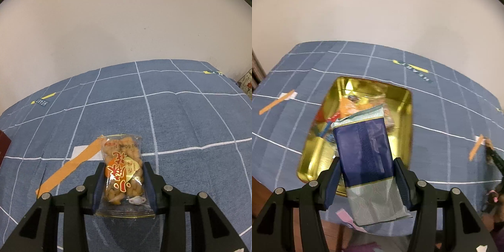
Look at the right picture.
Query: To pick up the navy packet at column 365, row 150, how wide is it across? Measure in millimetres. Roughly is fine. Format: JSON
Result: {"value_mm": 46}
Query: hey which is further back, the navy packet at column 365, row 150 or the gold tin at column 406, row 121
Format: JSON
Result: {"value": "gold tin"}
